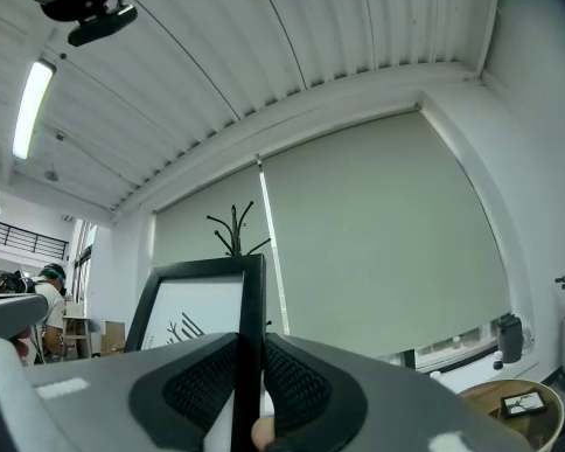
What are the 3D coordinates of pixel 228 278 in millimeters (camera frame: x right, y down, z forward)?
(-39, 38, 118)

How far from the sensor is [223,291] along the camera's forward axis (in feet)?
0.371

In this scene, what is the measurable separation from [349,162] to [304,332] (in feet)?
4.509

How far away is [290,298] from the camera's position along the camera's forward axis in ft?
4.084

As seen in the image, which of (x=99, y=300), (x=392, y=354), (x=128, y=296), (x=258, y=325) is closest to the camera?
(x=258, y=325)

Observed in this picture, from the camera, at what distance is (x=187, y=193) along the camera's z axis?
6.481ft

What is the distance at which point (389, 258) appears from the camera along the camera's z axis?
1.128 m

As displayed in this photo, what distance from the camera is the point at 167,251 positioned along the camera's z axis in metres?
1.846

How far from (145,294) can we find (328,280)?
1228mm

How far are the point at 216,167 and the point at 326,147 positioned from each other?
113.8 centimetres

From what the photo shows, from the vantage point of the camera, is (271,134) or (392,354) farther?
(271,134)

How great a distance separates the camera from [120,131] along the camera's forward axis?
125.6 centimetres

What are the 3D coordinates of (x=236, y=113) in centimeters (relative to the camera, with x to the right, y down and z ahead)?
(-41.9, -112.8, 158.3)

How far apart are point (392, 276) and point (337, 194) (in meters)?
0.717

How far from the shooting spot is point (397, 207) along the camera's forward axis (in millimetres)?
1218

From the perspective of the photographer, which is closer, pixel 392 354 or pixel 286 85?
pixel 392 354

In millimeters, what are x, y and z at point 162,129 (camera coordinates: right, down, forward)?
(-1176, -1043, 1456)

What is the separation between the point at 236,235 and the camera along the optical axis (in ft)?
3.148

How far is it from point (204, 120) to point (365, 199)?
64.72 inches

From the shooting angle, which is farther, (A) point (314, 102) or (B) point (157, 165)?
(B) point (157, 165)

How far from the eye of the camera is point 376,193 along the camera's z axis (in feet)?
4.269

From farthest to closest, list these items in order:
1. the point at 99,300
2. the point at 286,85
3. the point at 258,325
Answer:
the point at 99,300 → the point at 286,85 → the point at 258,325

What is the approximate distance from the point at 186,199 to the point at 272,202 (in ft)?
3.941
